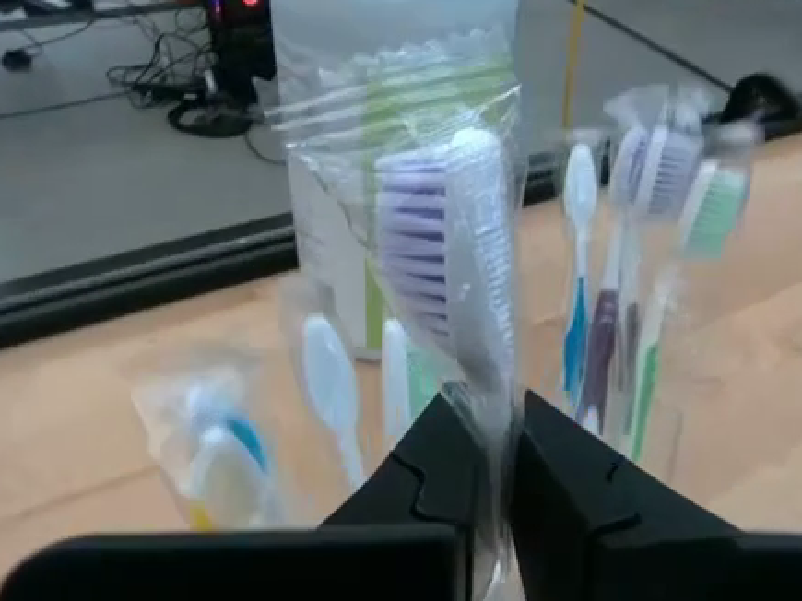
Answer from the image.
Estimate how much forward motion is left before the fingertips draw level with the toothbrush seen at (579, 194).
The along-axis distance from the fingertips to the toothbrush seen at (579, 194) works out to 14.3 cm.
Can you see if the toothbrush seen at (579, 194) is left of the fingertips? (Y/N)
N
